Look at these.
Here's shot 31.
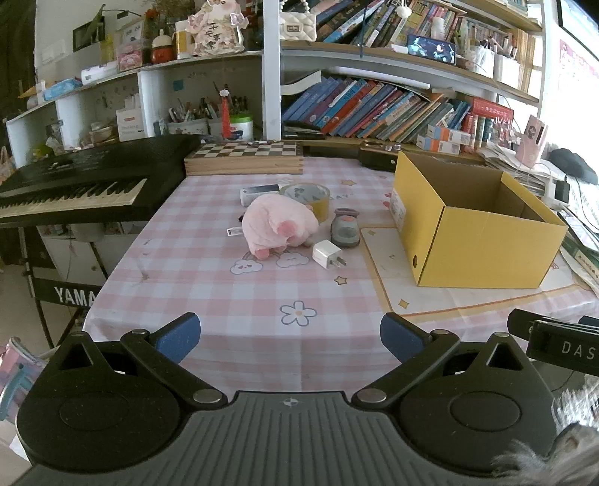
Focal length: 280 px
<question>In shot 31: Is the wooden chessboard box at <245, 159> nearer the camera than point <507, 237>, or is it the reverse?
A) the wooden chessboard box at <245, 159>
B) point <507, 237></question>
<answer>B</answer>
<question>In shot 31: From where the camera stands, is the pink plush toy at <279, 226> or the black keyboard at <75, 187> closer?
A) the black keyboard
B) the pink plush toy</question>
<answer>B</answer>
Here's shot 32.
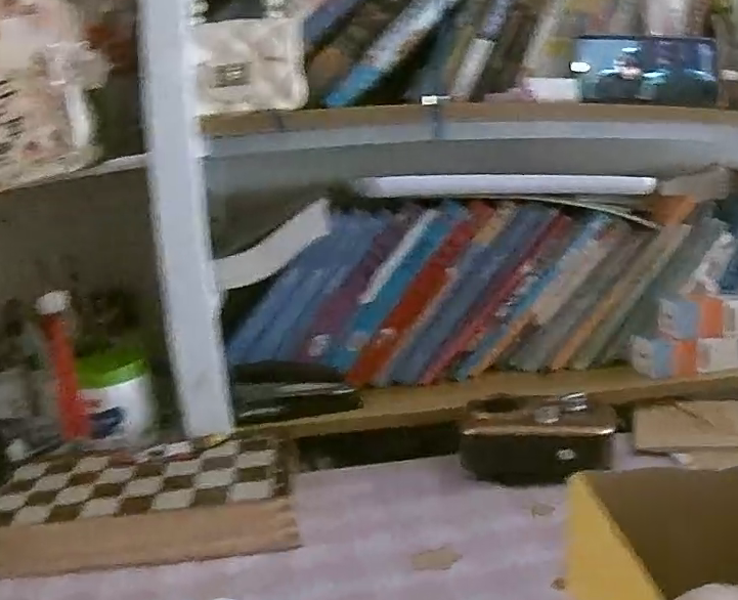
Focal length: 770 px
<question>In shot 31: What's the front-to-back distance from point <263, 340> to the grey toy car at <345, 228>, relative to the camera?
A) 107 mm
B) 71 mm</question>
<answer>A</answer>
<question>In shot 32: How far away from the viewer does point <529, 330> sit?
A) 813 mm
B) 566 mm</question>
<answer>A</answer>
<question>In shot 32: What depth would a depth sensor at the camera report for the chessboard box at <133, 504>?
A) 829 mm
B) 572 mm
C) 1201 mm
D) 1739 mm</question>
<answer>B</answer>
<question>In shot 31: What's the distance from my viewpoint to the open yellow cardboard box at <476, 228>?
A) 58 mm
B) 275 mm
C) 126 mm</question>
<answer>B</answer>
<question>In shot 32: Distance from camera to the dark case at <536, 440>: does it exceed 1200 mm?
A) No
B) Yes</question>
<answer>A</answer>
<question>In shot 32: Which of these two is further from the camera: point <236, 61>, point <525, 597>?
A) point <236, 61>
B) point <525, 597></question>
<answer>A</answer>
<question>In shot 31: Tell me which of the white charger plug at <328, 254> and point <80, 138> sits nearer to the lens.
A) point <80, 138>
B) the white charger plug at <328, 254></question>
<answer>B</answer>
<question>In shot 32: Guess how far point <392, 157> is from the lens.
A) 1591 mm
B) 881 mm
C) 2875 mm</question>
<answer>B</answer>
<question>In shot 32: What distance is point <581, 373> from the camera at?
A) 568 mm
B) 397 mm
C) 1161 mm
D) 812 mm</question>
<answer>D</answer>
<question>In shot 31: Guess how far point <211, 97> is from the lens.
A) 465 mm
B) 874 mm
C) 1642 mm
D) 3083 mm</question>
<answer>B</answer>
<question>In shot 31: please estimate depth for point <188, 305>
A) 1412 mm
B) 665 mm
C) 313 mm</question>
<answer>C</answer>
